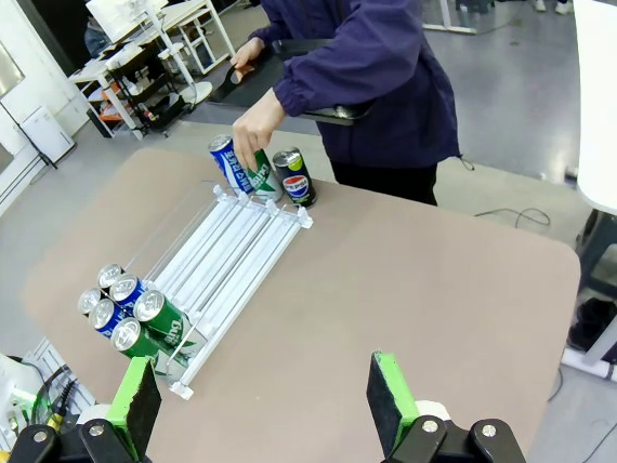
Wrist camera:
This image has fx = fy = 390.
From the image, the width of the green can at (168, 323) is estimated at 53 mm.
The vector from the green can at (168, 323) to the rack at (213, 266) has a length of 200 mm.
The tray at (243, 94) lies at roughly 880 mm from the camera.
